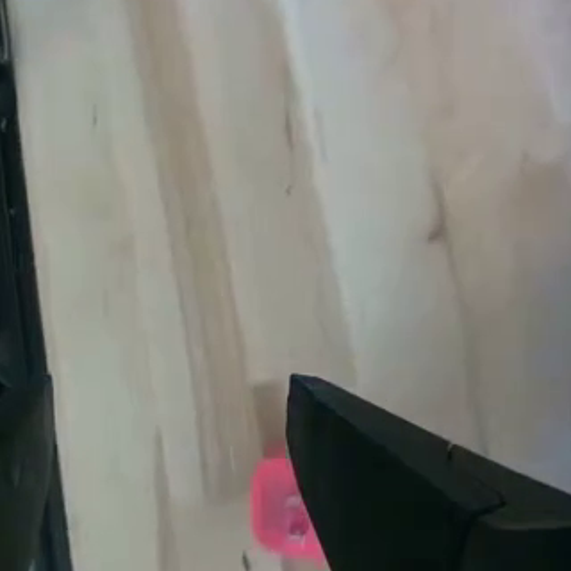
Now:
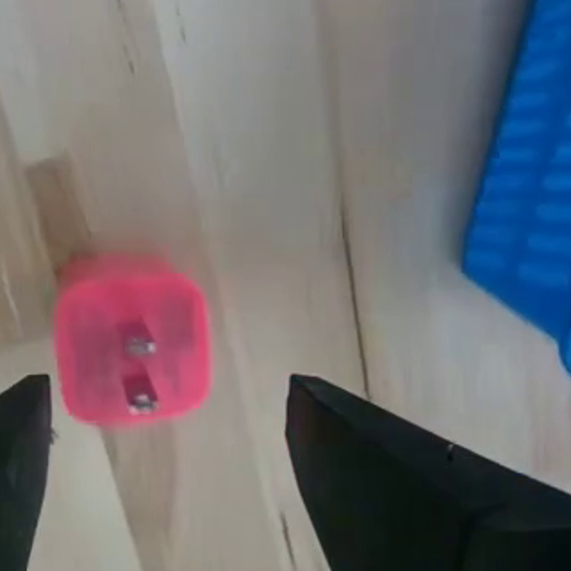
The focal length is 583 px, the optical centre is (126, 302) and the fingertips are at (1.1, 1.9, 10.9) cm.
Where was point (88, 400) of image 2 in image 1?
[268, 532]
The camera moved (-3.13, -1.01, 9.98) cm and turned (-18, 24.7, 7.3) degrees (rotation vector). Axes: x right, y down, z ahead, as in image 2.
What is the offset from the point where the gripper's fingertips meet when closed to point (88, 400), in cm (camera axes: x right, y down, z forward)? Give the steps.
Match in image 1: (268, 532)
Lens distortion: small
With the camera's turn undone = (268, 532) rotated by (18, -24.7, -7.3) degrees = (25, 332)
Shift in y = 332 - 400 = -68 px
Pixels from centre = 332 - 302 = 30 px
Depth = (focal length × move down - pixels from centre × move ahead) / shift = (583 × (-1.01) - 30 × 9.98) / (-68) = (-588.83 - 299.4) / (-68) = -888.23 / (-68) = 13.1 cm
Right of the camera = (x - centre x) × depth / focal length = (88 - 126) × 13.1 / 583 = -0.9 cm
Down from the camera = (y - centre y) × depth / focal length = (400 - 302) × 13.1 / 583 = 2.2 cm
Offset = (right, down, depth) - fingertips = (-0.9, 2.2, 13.1) - (1.1, 1.9, 10.9) = (-2.0, 0.3, 2.2) cm
Between the fingers? no
